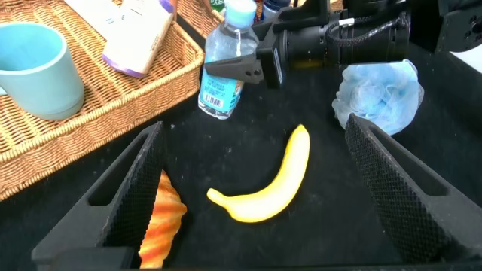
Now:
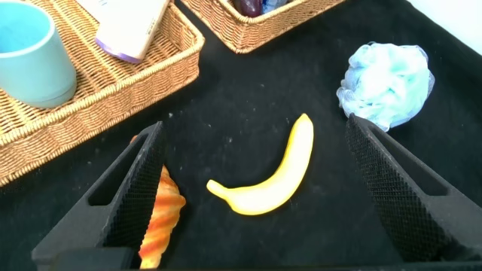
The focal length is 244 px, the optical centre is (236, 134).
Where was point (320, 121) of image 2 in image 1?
[316, 132]
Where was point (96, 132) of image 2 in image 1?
[101, 143]
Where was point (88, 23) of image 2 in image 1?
[95, 40]
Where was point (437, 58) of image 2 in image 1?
[428, 70]
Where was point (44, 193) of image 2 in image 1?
[52, 201]
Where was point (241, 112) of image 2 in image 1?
[240, 123]
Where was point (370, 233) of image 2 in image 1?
[366, 240]
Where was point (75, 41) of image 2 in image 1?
[83, 57]
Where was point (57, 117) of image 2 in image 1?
[67, 128]
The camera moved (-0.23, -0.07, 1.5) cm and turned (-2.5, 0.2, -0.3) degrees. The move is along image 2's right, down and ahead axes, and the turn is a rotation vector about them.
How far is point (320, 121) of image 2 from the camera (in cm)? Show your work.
In image 1: (316, 132)
Lens distortion: small
Without the rotation = (316, 132) rotated by (2.5, -0.2, 0.3) degrees = (315, 122)
Shift in x = 315 - 320 = -5 px, too small to triangulate
Estimated depth ~ 39.2 cm
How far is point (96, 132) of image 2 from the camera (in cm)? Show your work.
In image 1: (101, 143)
Lens distortion: small
Without the rotation = (101, 143) rotated by (2.5, -0.2, 0.3) degrees = (100, 132)
Shift in x = 100 - 96 = 4 px, too small to triangulate
Estimated depth ~ 30.7 cm
